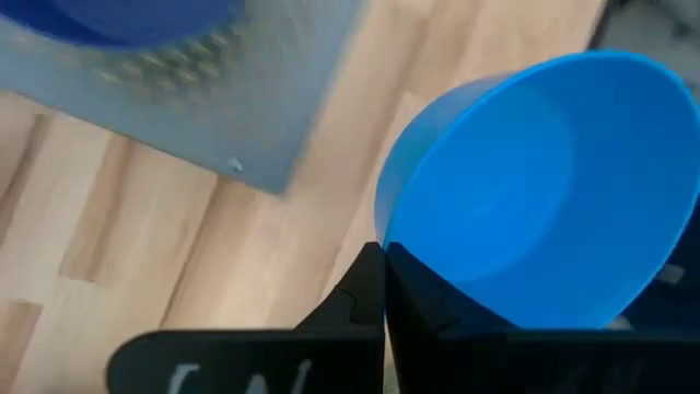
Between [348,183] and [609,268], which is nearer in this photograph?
[609,268]

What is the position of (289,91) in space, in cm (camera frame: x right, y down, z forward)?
(-3.5, -5.9, 19.2)

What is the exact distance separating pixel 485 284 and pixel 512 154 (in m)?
0.062

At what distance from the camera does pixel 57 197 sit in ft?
0.972

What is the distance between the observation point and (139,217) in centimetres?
31.6

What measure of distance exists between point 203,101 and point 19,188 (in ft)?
0.751

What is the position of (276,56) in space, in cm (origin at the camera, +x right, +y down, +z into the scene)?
(-4.1, -7.7, 18.8)

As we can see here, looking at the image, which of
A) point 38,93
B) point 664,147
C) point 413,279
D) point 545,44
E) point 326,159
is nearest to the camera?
point 413,279

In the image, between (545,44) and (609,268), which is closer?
(609,268)

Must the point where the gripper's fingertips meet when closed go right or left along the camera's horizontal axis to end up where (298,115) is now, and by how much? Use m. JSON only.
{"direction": "left", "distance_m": 0.040}

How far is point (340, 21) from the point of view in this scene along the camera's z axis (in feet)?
0.643

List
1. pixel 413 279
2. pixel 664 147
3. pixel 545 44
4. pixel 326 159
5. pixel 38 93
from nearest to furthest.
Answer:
pixel 413 279, pixel 664 147, pixel 38 93, pixel 326 159, pixel 545 44

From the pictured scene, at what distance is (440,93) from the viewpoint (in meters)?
0.386

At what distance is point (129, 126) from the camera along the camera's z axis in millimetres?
173

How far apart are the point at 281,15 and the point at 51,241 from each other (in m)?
0.280

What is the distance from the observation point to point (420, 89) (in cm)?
37.9

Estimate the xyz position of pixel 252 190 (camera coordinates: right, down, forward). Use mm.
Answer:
(-97, -9, 342)

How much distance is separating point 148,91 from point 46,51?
4.4 cm

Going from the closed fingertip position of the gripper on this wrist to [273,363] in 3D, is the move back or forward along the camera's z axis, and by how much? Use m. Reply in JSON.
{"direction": "back", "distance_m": 0.075}

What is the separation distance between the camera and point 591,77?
125 mm

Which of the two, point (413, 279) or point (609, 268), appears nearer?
point (413, 279)

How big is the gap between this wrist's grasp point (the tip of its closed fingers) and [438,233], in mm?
60

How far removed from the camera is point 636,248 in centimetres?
14.3

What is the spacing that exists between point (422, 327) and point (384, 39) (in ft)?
1.152

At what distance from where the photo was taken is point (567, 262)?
0.161 metres

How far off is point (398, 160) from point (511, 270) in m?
0.091

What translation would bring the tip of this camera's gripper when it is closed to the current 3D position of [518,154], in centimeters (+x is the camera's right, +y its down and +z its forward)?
(6.5, -4.0, 4.9)
